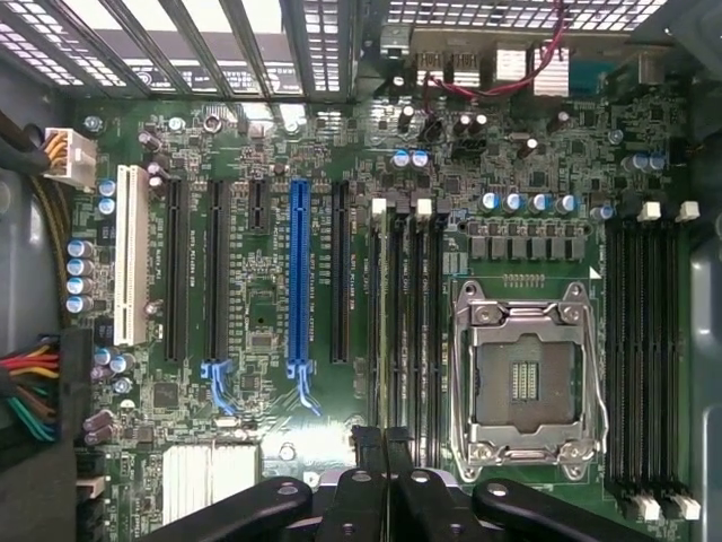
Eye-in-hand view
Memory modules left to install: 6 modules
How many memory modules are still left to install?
6 modules

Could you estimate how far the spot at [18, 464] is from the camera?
165 millimetres

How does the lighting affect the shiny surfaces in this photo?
Bright light leaves glare and washed-out patches on some of the shiny surfaces.

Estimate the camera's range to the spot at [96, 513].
216 millimetres

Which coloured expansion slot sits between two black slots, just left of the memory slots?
The blue one

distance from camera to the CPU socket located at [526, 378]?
227 millimetres

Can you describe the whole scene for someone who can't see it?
A camera looks down into an open computer case holding a green circuit board with expansion slots, memory slots and a metal-framed square socket. Bundles of coloured wires come in at the left, and metal grilles run along the top. Black gripper parts reach in from the bottom edge.

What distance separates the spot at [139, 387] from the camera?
222 millimetres

